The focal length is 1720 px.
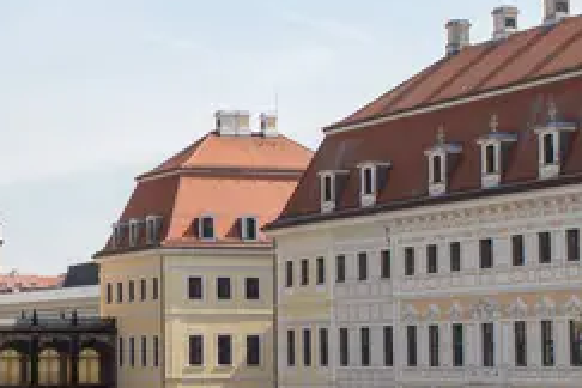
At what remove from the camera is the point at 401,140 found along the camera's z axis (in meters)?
63.4

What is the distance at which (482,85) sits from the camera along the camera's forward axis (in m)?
60.1

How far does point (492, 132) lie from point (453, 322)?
22.7 feet

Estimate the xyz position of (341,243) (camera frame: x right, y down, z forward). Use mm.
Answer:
(1918, 1888, 66581)

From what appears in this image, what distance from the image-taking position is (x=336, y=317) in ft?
220

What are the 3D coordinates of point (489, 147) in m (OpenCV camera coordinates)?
(6.44, -1.52, 56.82)

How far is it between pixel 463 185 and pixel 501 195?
2628mm

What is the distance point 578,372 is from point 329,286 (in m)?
16.7

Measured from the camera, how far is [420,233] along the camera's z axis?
6114cm

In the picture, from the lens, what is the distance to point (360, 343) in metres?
65.3

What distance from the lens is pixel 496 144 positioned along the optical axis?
56553 millimetres

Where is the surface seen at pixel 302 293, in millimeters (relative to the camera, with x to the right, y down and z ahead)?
(475, 4024, 69969)

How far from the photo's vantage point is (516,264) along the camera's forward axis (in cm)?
5598

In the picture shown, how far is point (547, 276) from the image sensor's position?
178ft

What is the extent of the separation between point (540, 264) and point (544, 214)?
5.20 feet

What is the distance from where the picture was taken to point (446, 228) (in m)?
59.5

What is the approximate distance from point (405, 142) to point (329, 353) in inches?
380
